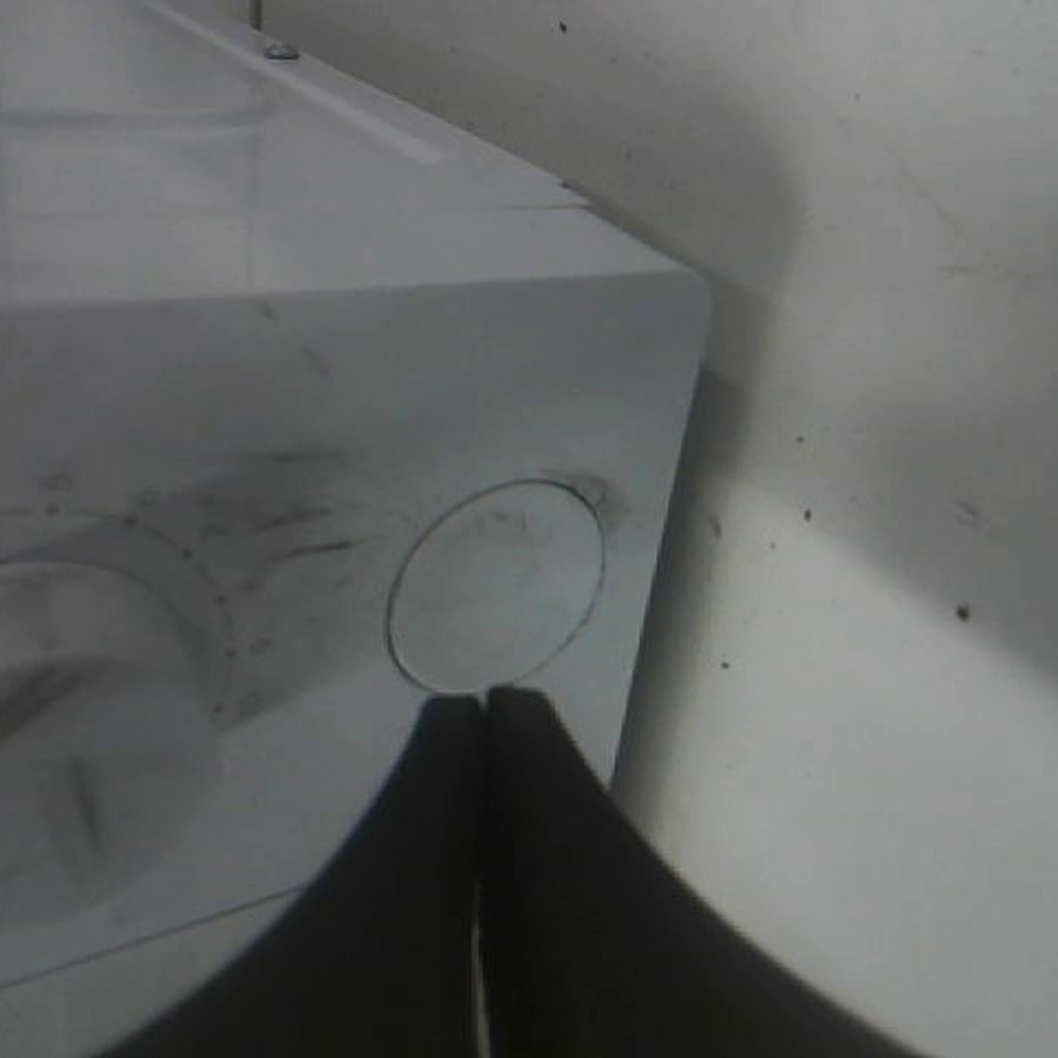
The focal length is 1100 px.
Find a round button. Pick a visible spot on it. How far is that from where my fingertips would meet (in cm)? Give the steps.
Where the fingertips would meet: pixel (479, 771), depth ≈ 12.0 cm
Round button: pixel (497, 583), depth ≈ 15.7 cm
Forward = object depth − fingertip depth = 15.7 − 12.0 = 3.7 cm
Right of the fingertips ≈ 0.3 cm
Down from the fingertips ≈ -1.7 cm
Straight-line distance = √(forward² + right² + down²) = √(3.7² + 0.3² + (-1.7)²) = 4.1 cm
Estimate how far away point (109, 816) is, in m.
0.12
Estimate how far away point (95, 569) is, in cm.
12.3
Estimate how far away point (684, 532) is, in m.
0.19
